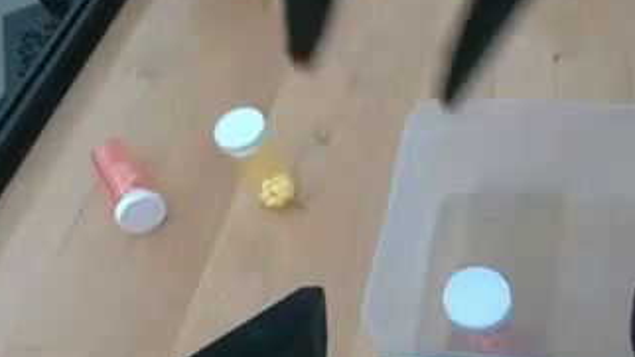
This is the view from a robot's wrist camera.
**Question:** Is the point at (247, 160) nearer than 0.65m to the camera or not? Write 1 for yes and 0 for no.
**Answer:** 1

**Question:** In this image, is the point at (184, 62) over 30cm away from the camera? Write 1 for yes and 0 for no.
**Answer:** 1

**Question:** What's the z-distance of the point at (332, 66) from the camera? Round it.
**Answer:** That's 0.43m.

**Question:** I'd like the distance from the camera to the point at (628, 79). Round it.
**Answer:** It's 0.36m away.

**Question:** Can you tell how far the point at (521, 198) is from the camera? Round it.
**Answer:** The point at (521, 198) sits about 0.33m away.

